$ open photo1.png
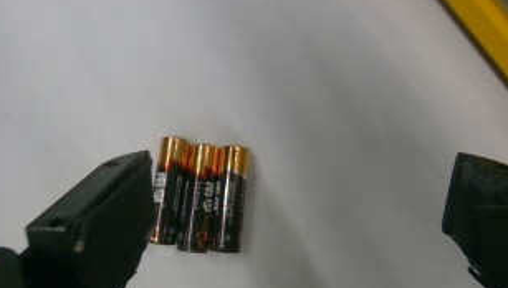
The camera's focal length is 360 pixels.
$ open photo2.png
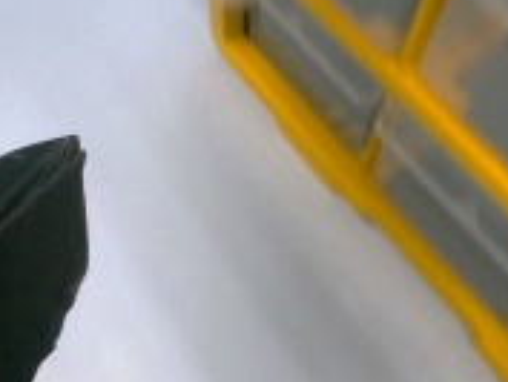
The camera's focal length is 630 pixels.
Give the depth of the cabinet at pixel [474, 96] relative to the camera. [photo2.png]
23.7 centimeters

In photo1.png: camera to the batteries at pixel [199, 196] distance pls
16.3 centimeters

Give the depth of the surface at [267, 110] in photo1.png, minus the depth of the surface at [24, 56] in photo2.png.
-22.0 centimeters

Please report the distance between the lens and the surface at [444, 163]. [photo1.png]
18.6 centimeters

